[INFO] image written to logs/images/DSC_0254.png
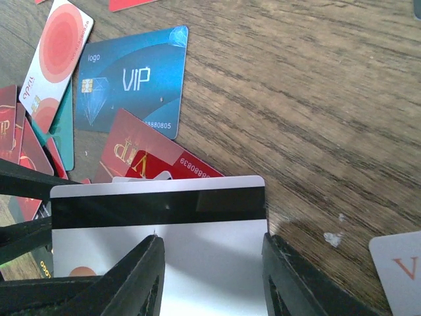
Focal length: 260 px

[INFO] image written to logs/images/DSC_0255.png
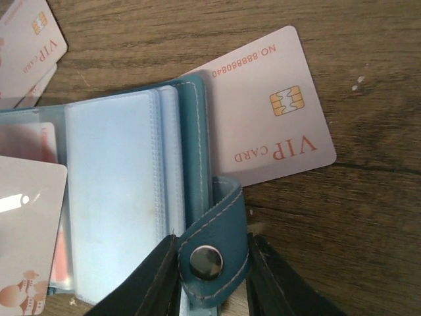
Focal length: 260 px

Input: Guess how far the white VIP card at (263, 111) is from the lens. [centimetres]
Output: Approximately 10.0 cm.
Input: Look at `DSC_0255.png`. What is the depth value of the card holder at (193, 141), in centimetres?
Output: 10.1 cm or so.
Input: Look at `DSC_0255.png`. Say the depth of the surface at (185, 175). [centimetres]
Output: Estimated at 10.2 cm.
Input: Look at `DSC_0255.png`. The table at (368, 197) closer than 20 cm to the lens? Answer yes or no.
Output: Yes
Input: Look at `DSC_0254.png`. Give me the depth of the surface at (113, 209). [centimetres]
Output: 10.2 cm, roughly.
